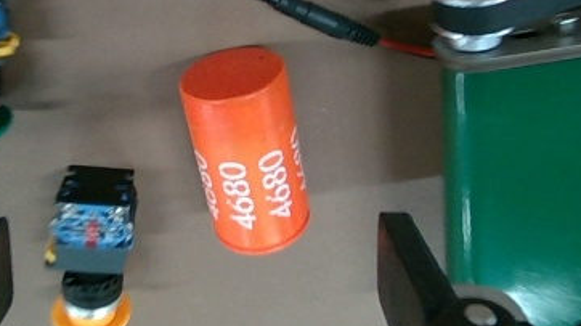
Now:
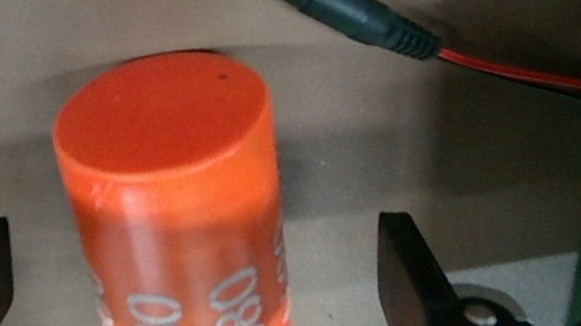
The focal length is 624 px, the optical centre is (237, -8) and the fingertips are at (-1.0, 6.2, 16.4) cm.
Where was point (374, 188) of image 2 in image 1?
[354, 125]
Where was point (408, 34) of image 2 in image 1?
[360, 32]
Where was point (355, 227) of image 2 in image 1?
[344, 149]
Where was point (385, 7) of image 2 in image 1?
[347, 18]
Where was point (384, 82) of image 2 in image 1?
[352, 61]
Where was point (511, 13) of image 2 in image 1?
[421, 19]
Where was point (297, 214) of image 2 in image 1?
[310, 141]
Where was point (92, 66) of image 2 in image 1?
[195, 56]
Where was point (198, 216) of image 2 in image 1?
[251, 121]
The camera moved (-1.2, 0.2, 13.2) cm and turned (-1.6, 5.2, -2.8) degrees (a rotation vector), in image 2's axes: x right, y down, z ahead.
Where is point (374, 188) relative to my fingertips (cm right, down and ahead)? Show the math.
In image 1: (354, 125)
Lens distortion: small
Without the rotation = (354, 125) rotated by (1.6, -5.2, 2.8) degrees = (290, 109)
Parallax in x = 290 - 374 = -84 px
Pixels from centre = 290 - 237 = 53 px
Depth = (focal length × move right - pixels from centre × move ahead) / parallax = (624 × (-1.2) - 53 × 13.2) / (-84) = (-748.8 - 699.6) / (-84) = -1448.4 / (-84) = 17.2 cm
Right of the camera = (x - centre x) × depth / focal length = (374 - 237) × 17.2 / 624 = 3.8 cm
Down from the camera = (y - centre y) × depth / focal length = (188 - (-8)) × 17.2 / 624 = 5.4 cm
From the fingertips = (right, down, depth) - fingertips = (3.8, 5.4, 17.2) - (-1.0, 6.2, 16.4) = (4.8, -0.8, 0.8) cm
Would closing now pinch that exact spot? maybe
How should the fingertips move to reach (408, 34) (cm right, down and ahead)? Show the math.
In image 1: (360, 32)
Lens distortion: small
Without the rotation = (360, 32) rotated by (1.6, -5.2, 2.8) degrees = (300, 19)
Parallax in x = 300 - 408 = -108 px
Pixels from centre = 300 - 237 = 63 px
Depth = (focal length × move right - pixels from centre × move ahead) / parallax = (624 × (-1.2) - 63 × 13.2) / (-108) = (-748.8 - 831.6) / (-108) = -1580.4 / (-108) = 14.6 cm
Right of the camera = (x - centre x) × depth / focal length = (408 - 237) × 14.6 / 624 = 4.0 cm
Down from the camera = (y - centre y) × depth / focal length = (34 - (-8)) × 14.6 / 624 = 1.0 cm
From the fingertips = (right, down, depth) - fingertips = (4.0, 1.0, 14.6) - (-1.0, 6.2, 16.4) = (5.0, -5.2, -1.8) cm
Would closing now pinch that exact spot? no
